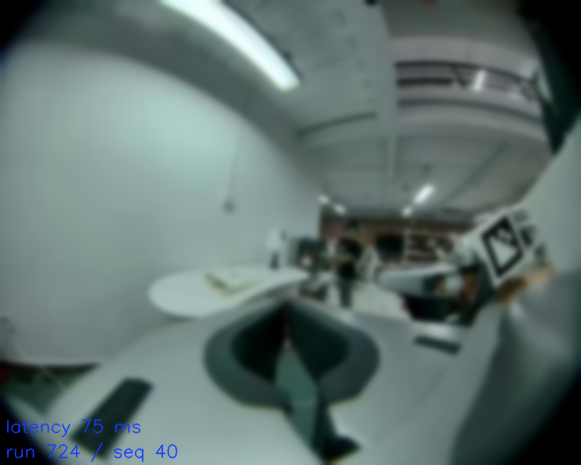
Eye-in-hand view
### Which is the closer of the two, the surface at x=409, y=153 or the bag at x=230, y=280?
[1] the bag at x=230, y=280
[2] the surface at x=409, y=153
1

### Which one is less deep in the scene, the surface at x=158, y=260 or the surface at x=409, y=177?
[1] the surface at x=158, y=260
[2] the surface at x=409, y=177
1

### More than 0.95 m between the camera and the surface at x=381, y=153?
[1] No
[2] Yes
2

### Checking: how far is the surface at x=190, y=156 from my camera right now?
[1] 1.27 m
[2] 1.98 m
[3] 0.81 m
3

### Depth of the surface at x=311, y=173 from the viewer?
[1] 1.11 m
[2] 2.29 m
2

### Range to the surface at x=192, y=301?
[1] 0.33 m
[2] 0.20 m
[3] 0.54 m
3

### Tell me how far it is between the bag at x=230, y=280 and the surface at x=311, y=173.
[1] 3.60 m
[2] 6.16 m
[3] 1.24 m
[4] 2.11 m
4

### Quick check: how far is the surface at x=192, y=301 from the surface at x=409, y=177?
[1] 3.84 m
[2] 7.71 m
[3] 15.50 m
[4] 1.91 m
1

